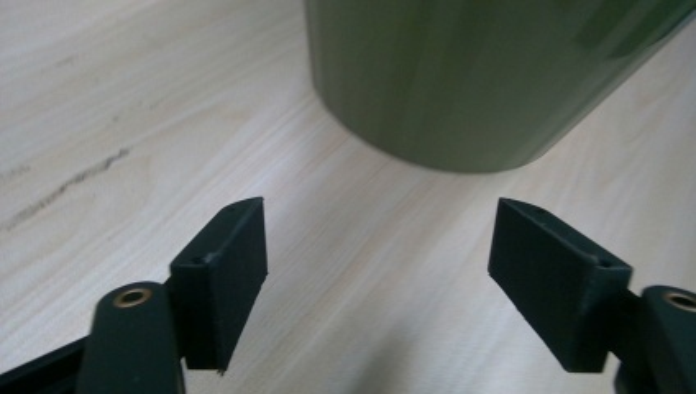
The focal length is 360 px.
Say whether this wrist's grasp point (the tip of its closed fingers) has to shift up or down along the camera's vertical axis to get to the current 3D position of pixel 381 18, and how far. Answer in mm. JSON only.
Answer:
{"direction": "up", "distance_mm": 70}

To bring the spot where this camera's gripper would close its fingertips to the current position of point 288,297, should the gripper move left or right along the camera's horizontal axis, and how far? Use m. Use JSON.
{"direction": "left", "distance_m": 0.034}

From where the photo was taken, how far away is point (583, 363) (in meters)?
0.072

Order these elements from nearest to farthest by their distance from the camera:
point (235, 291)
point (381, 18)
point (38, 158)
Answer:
point (235, 291) < point (381, 18) < point (38, 158)

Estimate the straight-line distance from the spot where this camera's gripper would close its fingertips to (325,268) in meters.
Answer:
0.048

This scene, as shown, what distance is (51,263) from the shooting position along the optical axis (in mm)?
142

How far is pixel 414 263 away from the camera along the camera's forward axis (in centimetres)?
15.5

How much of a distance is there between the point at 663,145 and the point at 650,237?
70 millimetres

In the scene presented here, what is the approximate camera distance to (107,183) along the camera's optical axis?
0.163 m

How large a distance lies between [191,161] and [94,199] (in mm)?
44

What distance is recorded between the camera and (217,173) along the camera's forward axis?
0.561 ft

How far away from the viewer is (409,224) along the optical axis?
0.165 meters

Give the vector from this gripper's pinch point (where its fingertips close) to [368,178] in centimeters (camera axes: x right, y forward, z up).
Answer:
(0.1, 6.3, 1.7)

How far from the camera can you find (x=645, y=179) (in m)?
0.191

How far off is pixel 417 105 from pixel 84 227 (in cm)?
15.0

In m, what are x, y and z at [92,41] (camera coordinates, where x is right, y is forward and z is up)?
(-0.154, 0.213, 0.094)

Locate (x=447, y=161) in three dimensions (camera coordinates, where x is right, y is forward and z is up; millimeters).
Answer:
(48, 174, 17)

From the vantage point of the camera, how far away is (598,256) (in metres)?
0.068

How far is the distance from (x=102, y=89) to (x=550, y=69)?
217mm

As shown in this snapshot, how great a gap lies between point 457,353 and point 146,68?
0.220m

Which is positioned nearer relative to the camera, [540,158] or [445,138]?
[445,138]

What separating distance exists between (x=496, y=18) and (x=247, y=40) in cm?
16.8

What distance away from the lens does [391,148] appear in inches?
7.06

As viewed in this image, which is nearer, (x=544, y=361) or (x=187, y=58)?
(x=544, y=361)

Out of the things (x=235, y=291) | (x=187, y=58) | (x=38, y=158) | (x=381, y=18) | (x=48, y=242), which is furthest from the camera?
(x=187, y=58)

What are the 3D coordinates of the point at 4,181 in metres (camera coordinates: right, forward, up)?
(-0.155, 0.159, 0.007)

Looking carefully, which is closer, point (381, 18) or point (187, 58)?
point (381, 18)
